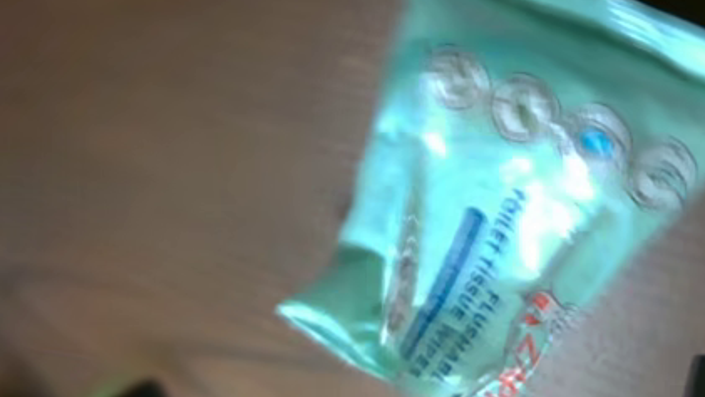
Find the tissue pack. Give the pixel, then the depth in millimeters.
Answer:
[555, 205], 96 millimeters

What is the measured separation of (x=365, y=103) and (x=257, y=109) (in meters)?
0.039

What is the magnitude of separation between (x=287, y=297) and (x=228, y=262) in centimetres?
2.7

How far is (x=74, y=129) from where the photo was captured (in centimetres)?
22.1

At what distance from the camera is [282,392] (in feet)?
0.821

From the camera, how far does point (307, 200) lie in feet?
0.608

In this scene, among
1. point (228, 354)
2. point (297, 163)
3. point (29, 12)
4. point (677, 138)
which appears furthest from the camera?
point (228, 354)

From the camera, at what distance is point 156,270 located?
0.244 m

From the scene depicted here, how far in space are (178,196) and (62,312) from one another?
139 mm

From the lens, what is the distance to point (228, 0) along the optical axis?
0.162 meters

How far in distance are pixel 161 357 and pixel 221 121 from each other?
15.2 cm

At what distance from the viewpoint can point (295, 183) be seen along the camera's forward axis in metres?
0.184

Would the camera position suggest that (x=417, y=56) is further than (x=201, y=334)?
No

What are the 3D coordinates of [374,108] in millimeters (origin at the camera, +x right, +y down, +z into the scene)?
(7, -26, 156)

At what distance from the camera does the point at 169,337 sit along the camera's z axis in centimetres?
26.8

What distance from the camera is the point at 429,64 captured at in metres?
0.103

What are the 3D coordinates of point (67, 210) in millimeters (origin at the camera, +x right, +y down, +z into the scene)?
(-123, 5, 251)

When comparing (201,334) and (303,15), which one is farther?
(201,334)

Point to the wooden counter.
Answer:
(82, 118)
